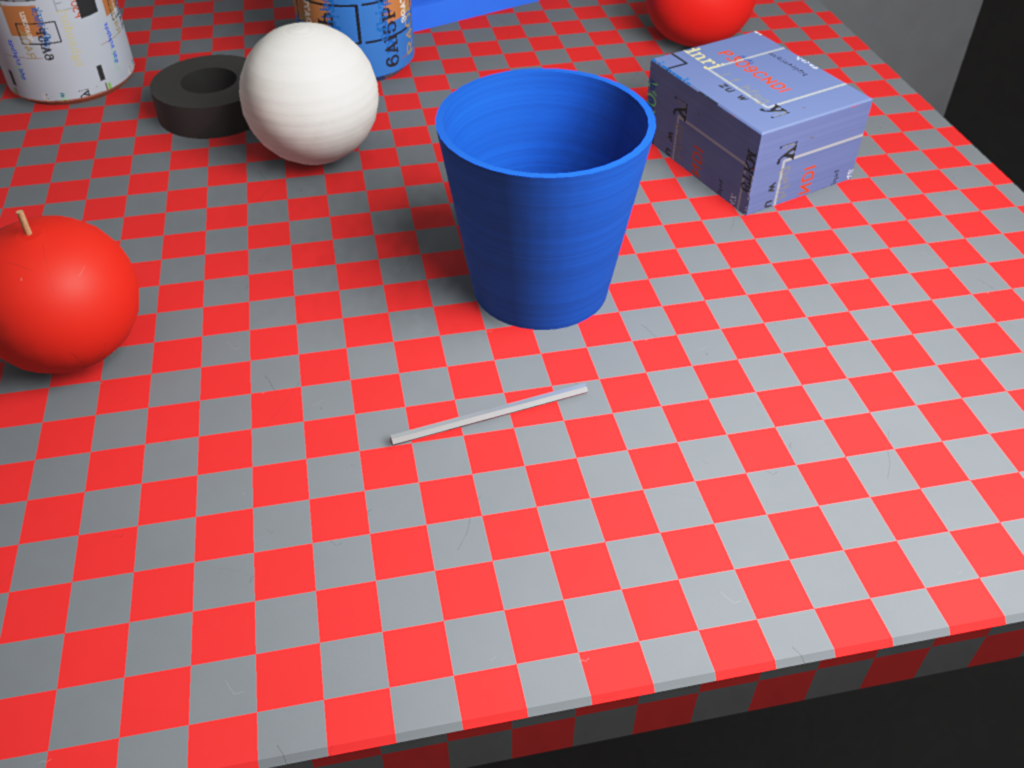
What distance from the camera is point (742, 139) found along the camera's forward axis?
1.557 feet

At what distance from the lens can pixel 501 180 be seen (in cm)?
36.6

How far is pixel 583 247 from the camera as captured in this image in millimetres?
393

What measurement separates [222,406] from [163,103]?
0.233 m

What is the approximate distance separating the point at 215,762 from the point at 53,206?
0.329 metres

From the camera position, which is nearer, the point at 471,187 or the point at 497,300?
the point at 471,187

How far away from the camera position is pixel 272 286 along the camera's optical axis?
451mm

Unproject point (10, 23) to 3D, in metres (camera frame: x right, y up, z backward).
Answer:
(-0.279, 0.200, -0.538)

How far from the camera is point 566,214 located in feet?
1.232

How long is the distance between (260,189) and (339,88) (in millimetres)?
71

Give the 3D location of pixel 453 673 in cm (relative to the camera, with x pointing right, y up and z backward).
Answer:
(-1.9, -9.2, -30.9)

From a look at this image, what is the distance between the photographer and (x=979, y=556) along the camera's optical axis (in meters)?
0.342

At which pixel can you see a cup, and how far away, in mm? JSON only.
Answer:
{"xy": [542, 219], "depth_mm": 377}

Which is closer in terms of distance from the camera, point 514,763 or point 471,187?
point 471,187

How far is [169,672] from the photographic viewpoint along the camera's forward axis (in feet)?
1.013

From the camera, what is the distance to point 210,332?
42.8 cm

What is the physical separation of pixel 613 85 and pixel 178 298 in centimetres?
21.8

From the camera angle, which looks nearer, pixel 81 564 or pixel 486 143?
pixel 81 564
